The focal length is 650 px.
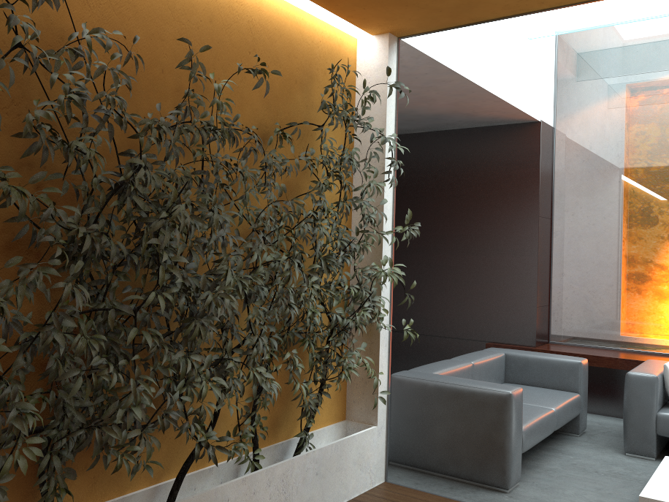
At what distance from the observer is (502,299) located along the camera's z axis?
23.3 ft

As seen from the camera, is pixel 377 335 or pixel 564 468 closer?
pixel 377 335

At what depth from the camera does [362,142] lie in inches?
172

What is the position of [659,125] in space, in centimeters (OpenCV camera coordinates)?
(333, -129, 668)

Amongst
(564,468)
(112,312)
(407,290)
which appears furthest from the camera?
(407,290)

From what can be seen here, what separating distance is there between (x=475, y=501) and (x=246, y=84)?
289 cm

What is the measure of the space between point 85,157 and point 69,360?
2.52 ft

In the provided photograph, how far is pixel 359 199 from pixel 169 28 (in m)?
1.44

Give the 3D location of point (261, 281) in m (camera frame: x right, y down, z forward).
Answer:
(-0.34, 0.14, 2.95)

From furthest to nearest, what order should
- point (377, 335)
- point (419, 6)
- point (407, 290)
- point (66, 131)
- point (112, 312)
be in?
point (407, 290)
point (377, 335)
point (419, 6)
point (66, 131)
point (112, 312)

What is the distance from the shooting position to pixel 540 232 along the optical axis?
694 centimetres

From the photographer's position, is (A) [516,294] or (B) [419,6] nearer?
(B) [419,6]

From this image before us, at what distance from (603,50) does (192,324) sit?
20.2 feet

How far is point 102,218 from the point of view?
2.49m

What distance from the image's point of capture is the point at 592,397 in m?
6.55

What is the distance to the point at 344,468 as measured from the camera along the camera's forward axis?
396cm

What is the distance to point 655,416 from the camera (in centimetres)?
506

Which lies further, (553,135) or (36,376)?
(553,135)

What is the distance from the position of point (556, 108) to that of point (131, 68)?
5.59m

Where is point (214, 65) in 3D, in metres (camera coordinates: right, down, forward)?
(-0.62, -0.96, 3.33)

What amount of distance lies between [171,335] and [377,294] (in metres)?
1.67

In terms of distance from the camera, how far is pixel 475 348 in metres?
7.27

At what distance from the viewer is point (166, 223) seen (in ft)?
8.00
